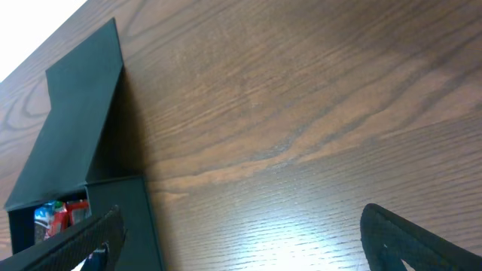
Does reaching the container @ (129, 218) mean moving the hand left or right?
A: right
B: left
Answer: B
Would the hand remain short of the container @ (129, 218) following a 10 cm forward move along its axis?
A: Yes
B: No
Answer: A
